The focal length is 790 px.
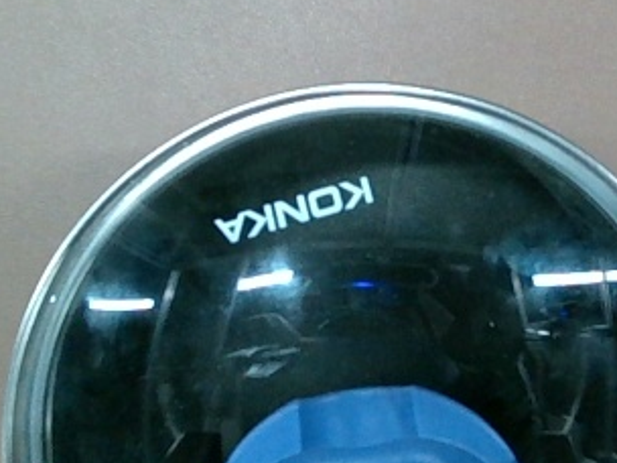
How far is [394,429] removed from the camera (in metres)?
0.147

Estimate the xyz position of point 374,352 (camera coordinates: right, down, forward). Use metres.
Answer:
(0.015, 0.027, 0.181)

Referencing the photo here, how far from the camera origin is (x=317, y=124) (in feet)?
0.585

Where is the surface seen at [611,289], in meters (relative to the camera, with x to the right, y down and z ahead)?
(0.073, 0.014, 0.183)

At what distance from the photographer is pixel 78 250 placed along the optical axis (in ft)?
0.632

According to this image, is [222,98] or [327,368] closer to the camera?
[327,368]

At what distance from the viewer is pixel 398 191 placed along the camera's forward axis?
0.179 m

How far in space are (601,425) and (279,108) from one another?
108 millimetres

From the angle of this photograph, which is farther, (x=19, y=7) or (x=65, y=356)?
(x=19, y=7)

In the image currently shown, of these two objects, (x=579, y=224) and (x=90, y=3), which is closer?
(x=579, y=224)

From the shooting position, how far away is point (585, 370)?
0.184 meters

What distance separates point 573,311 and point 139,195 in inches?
4.14

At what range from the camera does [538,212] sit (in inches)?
7.11

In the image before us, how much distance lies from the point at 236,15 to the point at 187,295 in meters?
0.119

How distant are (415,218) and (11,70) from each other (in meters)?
0.167

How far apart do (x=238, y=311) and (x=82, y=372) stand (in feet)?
0.135

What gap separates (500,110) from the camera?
17.9 centimetres

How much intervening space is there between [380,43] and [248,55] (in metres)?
0.045

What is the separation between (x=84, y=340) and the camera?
7.68 inches

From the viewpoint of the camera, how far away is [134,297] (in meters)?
0.192

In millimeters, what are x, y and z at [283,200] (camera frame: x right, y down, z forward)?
(-5, -7, 181)
